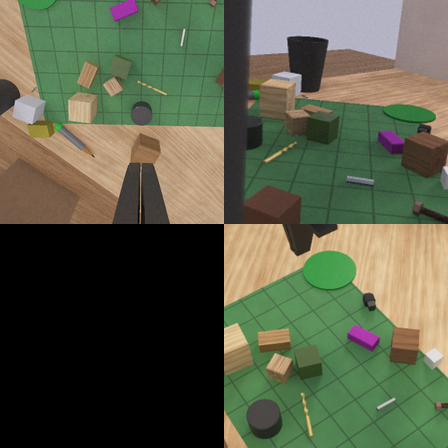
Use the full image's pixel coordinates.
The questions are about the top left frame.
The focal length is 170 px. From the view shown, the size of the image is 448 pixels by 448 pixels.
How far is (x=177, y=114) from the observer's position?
1.322 ft

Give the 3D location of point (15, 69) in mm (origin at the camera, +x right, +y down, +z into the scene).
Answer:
(-209, -95, 429)

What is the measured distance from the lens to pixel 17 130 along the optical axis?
153.4 cm

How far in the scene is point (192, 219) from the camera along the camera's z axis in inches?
21.22

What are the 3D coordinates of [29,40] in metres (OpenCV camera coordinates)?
(-0.167, -0.149, 0.397)

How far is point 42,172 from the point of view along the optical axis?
1.684m

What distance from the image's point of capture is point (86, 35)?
371 mm

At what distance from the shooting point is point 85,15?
0.356 meters

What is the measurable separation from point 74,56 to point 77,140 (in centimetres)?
20.6

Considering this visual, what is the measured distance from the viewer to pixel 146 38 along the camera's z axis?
0.350 m

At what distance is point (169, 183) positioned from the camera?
1.615 ft

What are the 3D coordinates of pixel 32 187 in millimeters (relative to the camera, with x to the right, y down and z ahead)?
(-621, 612, 1541)

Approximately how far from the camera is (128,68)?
0.346 metres

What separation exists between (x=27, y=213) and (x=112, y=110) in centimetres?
135.1
